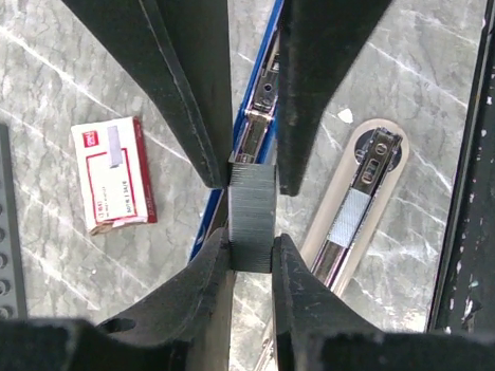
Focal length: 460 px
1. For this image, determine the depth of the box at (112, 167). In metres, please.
That's 0.277 metres.
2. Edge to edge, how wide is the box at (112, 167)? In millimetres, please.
Maybe 41 millimetres.
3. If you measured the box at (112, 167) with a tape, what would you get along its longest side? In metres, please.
It comes to about 0.064 metres.
